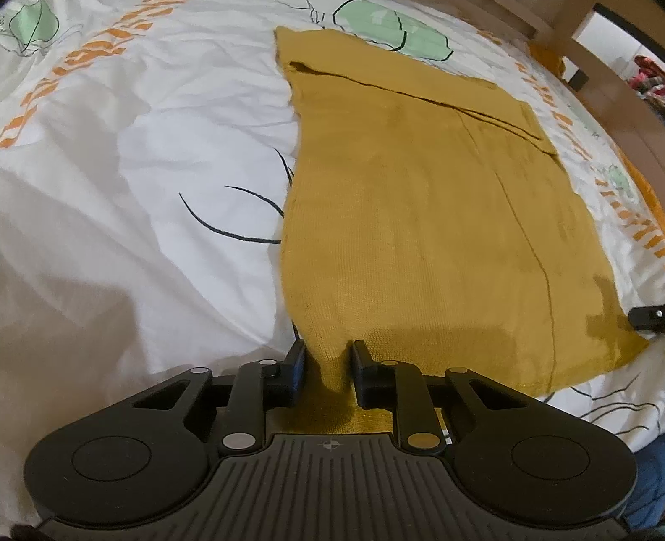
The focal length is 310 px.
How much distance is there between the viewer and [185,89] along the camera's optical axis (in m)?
0.208

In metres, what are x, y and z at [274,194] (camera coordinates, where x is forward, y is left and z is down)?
(0.176, 0.033, -0.044)

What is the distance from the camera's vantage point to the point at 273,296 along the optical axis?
0.491 feet

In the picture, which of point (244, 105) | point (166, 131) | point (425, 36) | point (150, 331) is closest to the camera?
point (150, 331)

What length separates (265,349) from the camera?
5.36 inches

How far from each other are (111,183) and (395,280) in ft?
0.534

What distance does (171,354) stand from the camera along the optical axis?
0.359ft

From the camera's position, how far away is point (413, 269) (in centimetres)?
17.4

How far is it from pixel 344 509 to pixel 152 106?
26.9cm

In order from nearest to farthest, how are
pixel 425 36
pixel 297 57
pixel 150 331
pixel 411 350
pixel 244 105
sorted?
pixel 150 331 → pixel 411 350 → pixel 244 105 → pixel 297 57 → pixel 425 36

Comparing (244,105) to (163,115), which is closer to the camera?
(163,115)

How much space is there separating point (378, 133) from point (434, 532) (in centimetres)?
25.4

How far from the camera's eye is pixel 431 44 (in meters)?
0.444

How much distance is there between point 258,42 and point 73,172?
11.25 inches

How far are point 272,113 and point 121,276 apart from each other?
17.0cm

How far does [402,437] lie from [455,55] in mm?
632

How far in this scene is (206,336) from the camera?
0.410 feet

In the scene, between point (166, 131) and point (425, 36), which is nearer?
point (166, 131)

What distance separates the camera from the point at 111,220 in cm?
11.8

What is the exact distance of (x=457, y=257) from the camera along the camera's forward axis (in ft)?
0.621

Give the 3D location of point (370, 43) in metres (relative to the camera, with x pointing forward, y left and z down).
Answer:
(0.385, -0.060, -0.347)

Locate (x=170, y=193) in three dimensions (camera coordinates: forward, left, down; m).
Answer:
(0.159, 0.093, -0.045)

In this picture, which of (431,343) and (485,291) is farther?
(485,291)
